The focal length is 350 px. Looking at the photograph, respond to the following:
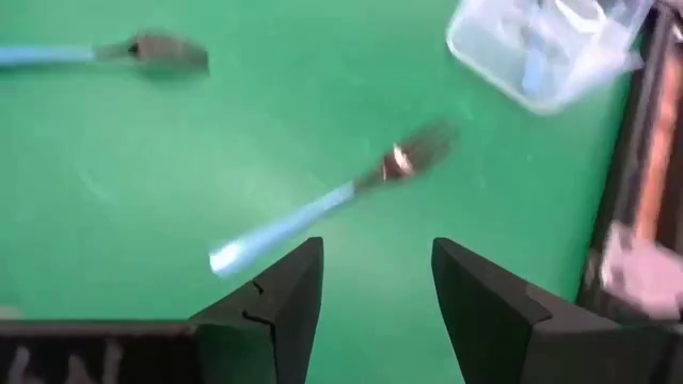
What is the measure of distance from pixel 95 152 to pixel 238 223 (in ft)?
0.37

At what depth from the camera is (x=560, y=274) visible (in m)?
0.27

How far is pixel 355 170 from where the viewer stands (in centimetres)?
26.7

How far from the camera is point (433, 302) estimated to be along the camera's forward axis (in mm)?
246

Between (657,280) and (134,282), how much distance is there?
37.2 cm

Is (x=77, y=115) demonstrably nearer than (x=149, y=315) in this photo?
No

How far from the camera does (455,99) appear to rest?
0.30 metres

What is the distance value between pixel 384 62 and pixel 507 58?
0.11m

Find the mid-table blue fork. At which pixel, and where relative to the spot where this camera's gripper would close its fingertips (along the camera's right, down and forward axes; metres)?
(319, 203), offset (-0.030, -0.011, 0.145)

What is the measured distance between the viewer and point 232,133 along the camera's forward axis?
0.26 m

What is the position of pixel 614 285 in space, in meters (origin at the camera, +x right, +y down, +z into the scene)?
(0.198, 0.068, 0.253)

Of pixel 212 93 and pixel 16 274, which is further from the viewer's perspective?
pixel 212 93

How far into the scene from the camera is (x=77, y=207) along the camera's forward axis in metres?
0.23

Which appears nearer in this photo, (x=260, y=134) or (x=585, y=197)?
(x=260, y=134)

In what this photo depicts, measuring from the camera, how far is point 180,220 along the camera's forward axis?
0.23 metres

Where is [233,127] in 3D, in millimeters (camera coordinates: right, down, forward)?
(-86, -50, 261)

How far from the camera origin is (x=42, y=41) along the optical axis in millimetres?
257

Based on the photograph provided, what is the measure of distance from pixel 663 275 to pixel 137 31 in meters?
0.45
